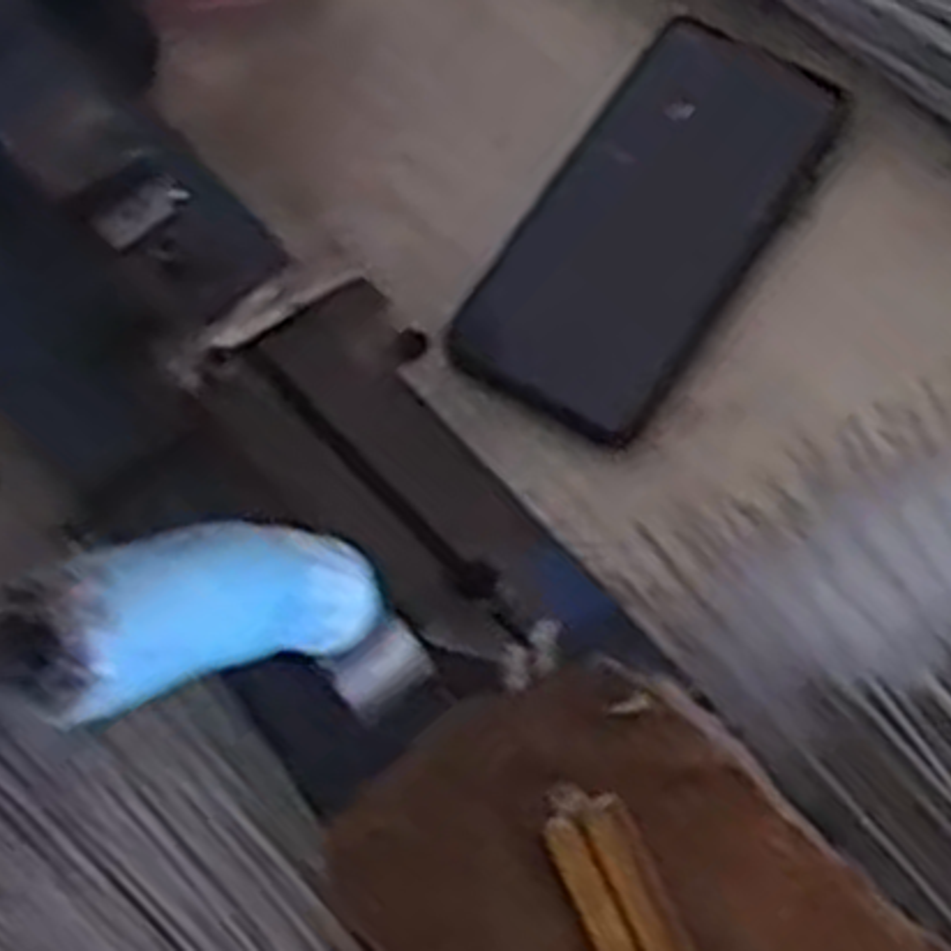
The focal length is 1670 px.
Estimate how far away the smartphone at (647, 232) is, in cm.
60.5
